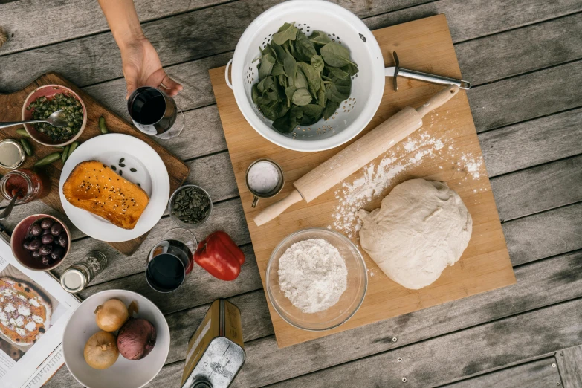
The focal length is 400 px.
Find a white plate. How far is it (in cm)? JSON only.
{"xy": [142, 176], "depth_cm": 77.5}
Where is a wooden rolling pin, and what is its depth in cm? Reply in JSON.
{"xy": [357, 155], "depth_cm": 72.5}
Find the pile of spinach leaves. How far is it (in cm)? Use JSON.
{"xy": [302, 78], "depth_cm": 63.9}
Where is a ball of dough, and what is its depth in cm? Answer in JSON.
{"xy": [416, 231], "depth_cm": 71.1}
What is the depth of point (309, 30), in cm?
67.2
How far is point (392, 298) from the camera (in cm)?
77.1
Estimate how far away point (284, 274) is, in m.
0.74
